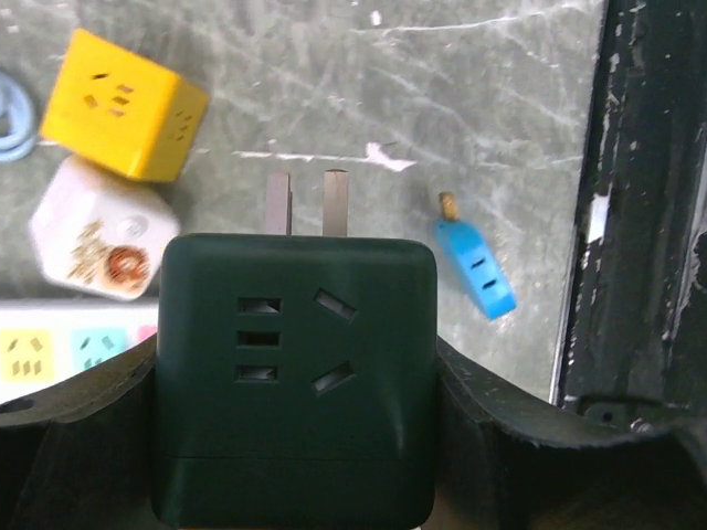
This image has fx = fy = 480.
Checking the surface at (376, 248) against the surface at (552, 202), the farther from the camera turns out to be the surface at (552, 202).
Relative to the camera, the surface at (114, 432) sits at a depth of 3 inches.
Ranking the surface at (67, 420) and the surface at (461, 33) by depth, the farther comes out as the surface at (461, 33).
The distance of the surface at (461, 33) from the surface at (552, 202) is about 5 inches.
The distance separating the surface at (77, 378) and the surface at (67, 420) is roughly 1 inch.
